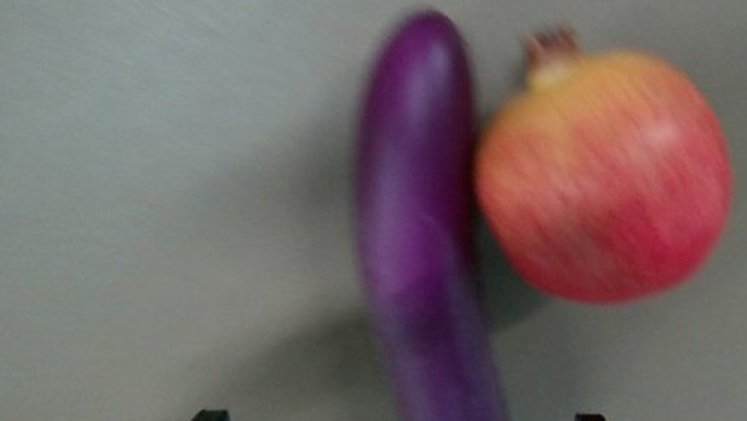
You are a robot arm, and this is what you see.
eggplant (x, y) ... (429, 275)
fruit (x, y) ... (606, 176)
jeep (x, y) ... Not in frame
